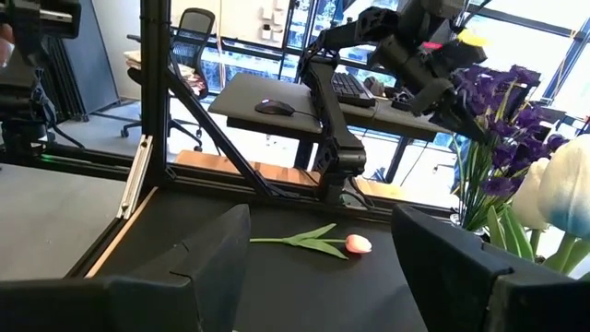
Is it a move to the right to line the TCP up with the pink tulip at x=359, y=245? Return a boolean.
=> true
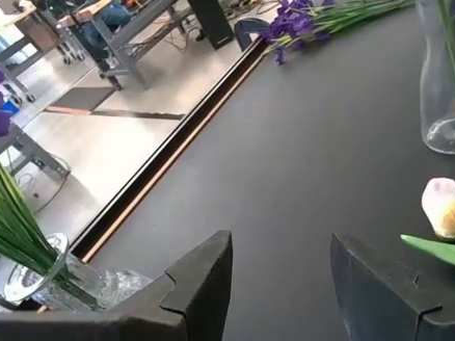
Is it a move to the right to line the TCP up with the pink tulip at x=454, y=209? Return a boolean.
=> true
